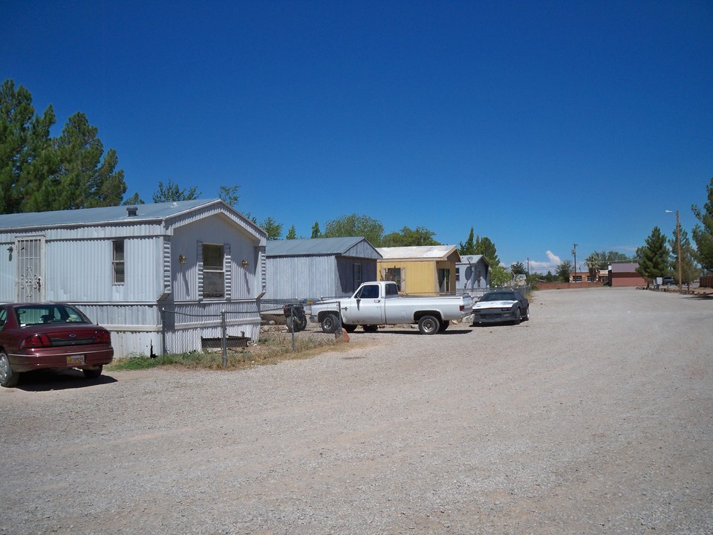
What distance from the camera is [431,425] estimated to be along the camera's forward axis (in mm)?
8039

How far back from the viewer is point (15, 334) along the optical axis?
10961 mm

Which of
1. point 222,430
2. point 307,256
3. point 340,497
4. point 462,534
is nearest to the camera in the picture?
point 462,534

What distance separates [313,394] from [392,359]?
481 cm

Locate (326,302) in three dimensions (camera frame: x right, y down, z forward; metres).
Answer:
(-1.06, 1.25, 22.11)

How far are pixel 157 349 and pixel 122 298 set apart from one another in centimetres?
161

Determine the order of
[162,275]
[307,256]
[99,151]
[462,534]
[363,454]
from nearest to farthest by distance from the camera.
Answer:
[462,534], [363,454], [162,275], [307,256], [99,151]

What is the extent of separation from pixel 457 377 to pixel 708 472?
6.13m

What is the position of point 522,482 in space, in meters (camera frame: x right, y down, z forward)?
(1.51, 1.96, 5.71)

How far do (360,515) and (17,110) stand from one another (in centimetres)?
3283

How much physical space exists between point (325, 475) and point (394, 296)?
1599 cm

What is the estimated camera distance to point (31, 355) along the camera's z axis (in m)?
10.7

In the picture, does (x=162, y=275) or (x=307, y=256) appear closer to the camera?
(x=162, y=275)

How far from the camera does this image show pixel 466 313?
21.2m

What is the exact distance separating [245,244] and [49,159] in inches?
639

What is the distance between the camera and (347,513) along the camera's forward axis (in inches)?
199

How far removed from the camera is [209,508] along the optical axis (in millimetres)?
5227

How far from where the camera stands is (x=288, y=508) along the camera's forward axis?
5184 millimetres

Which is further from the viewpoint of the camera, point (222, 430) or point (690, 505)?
point (222, 430)

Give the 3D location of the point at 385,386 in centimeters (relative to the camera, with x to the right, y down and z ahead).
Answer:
(52, 212, 1112)

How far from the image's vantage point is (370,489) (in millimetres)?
5617

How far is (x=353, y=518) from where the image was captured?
4.95 m

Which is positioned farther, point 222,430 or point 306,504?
point 222,430
